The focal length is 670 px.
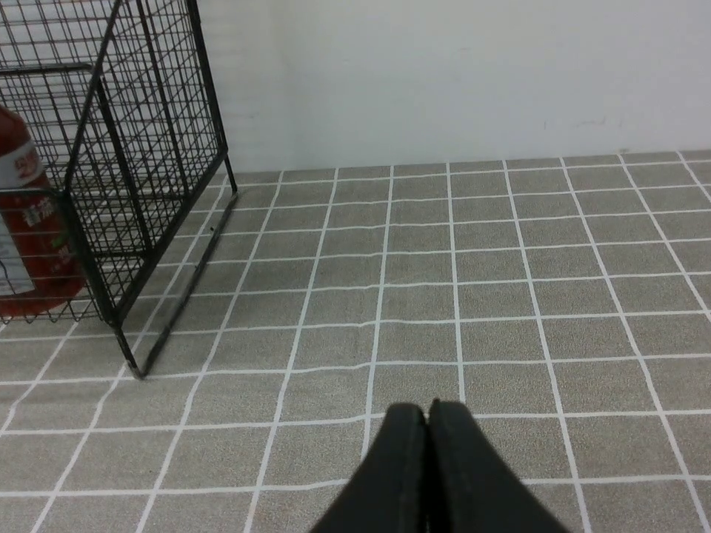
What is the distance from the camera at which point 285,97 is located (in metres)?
0.596

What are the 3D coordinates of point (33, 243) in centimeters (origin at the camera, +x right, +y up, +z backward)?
(-19.0, 1.4, -41.0)

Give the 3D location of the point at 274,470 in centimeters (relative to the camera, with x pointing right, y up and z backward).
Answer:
(-4.0, -10.2, -33.6)

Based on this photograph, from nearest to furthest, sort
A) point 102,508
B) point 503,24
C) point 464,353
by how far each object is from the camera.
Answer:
1. point 102,508
2. point 464,353
3. point 503,24

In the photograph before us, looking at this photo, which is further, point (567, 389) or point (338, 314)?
point (338, 314)

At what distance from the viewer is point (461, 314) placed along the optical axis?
431 mm

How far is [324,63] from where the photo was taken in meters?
0.573

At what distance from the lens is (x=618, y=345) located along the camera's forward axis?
15.54 inches

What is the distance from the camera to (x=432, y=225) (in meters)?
0.531

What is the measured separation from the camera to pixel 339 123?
0.610m

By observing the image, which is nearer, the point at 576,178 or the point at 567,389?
the point at 567,389

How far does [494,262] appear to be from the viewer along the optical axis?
18.89 inches

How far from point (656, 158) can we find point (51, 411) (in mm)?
523

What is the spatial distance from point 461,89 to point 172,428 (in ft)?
1.241

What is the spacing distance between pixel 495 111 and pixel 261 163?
0.220 meters

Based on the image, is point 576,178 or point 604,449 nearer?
point 604,449

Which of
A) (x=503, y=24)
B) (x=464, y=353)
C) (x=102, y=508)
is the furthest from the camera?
(x=503, y=24)

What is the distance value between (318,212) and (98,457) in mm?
274

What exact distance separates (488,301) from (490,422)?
0.361ft

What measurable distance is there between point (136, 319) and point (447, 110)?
1.054ft

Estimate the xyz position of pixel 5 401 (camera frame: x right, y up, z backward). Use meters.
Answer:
(-0.199, -0.077, -0.395)

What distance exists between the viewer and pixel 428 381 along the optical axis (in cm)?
38.1

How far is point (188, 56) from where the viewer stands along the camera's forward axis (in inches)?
21.40
